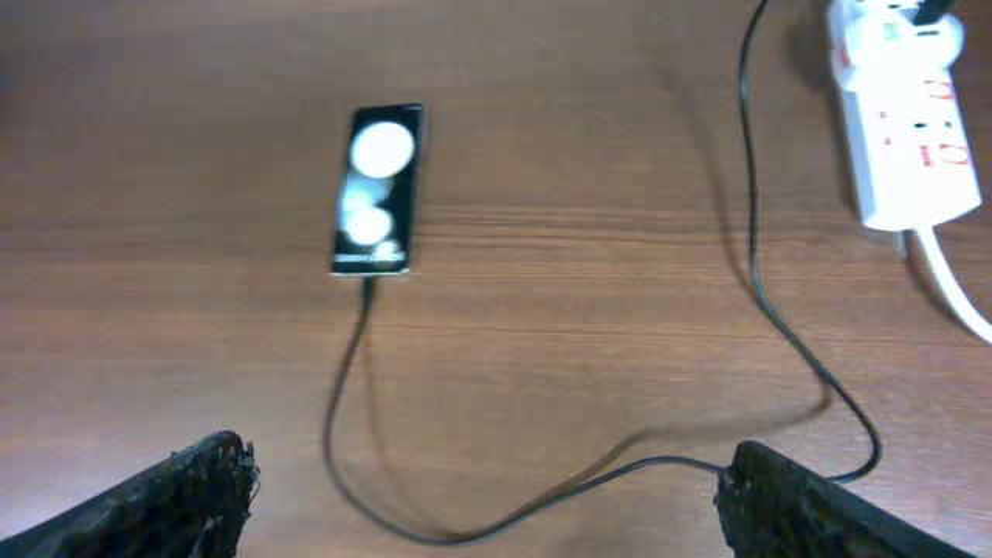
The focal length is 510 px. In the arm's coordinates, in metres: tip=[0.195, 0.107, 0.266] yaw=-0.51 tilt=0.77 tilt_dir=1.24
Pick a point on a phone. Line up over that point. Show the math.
Phone: pixel (380, 185)
Where the gripper would land: (557, 450)
Gap right in the image ≈ -0.148 m
Gap up in the image ≈ 0.220 m
Image right, in the arm's axes = (cos(yaw), sin(yaw)) = (cos(-0.51), sin(-0.51)) = (0.873, -0.488)
Image up, in the arm's axes = (-sin(yaw), cos(yaw)) = (0.488, 0.873)
Move = gap right * image right + gap up * image up = -0.148 * (0.873, -0.488) + 0.220 * (0.488, 0.873) = (-0.022, 0.264) m
New position = tip + move = (0.195, 0.107) + (-0.022, 0.264) = (0.173, 0.371) m
Distance to move = sqrt((-0.022)^2 + 0.264^2) = 0.265 m
Already lined up (within 0.02 m)? 0.265 >= 0.02, so no
